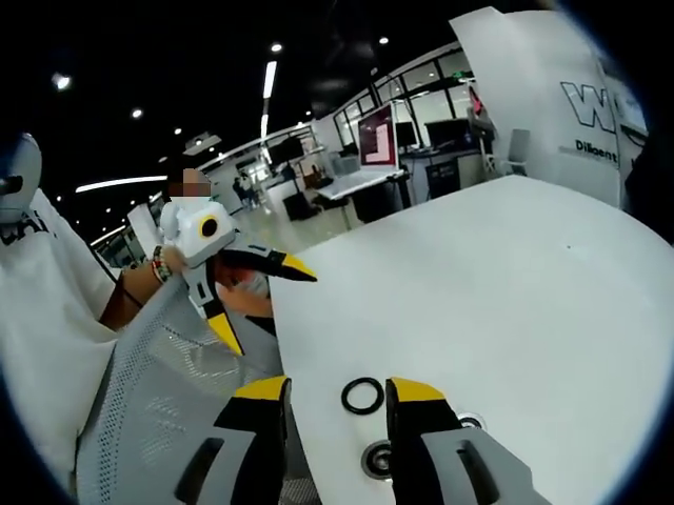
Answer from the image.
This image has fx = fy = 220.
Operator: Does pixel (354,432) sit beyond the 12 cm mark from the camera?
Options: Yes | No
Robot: Yes
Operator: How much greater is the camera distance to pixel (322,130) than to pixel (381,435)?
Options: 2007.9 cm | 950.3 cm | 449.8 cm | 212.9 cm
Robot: 449.8 cm
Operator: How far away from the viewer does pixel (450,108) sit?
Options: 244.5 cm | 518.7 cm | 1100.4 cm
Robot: 244.5 cm
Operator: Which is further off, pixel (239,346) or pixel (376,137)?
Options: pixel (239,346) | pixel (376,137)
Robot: pixel (376,137)
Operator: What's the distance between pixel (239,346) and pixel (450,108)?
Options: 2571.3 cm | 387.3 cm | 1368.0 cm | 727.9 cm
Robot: 387.3 cm
